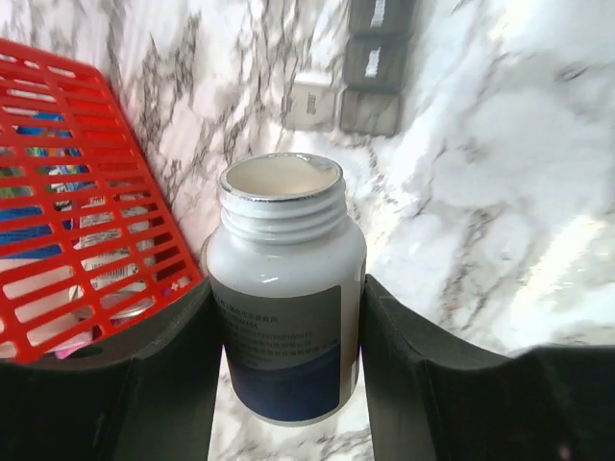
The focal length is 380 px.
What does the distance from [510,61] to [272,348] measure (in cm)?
20.7

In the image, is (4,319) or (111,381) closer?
(111,381)

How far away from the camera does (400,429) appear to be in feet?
0.256

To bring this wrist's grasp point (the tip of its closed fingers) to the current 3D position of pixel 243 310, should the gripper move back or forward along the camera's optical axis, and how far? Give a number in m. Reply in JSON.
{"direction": "back", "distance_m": 0.043}

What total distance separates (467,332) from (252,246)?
0.212 meters

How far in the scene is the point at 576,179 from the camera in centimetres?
21.0

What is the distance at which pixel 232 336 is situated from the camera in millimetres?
116

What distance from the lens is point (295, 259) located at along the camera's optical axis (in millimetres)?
101

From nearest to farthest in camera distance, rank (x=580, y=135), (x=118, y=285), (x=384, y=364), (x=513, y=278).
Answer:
(x=384, y=364) → (x=580, y=135) → (x=513, y=278) → (x=118, y=285)

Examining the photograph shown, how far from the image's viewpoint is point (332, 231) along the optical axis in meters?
0.105

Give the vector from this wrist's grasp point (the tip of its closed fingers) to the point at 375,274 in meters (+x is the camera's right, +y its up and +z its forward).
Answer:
(0.055, -0.011, 0.133)

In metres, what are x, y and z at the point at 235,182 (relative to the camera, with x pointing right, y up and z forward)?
(-0.021, 0.015, 0.108)

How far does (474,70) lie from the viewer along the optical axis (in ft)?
0.722

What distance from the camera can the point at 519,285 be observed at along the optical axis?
0.780 feet

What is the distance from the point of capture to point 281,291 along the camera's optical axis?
10.0 centimetres

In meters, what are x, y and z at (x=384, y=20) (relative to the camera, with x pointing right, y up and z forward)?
(0.043, 0.123, 0.214)

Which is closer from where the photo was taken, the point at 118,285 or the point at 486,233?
the point at 486,233

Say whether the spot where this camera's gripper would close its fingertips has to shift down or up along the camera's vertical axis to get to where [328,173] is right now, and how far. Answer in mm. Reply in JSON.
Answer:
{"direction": "up", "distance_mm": 37}

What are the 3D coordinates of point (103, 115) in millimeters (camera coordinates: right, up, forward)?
(-183, 105, 329)

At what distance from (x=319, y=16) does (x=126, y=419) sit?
0.864 ft

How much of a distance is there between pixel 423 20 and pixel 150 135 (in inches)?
10.08

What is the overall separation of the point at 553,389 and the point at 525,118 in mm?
222

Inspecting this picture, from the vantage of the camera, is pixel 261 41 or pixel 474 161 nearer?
pixel 474 161

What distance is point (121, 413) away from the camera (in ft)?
0.214

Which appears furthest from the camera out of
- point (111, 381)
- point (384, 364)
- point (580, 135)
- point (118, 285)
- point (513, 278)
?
point (118, 285)

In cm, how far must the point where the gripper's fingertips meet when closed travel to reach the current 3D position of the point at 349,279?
4.5

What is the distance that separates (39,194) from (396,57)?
0.248 meters
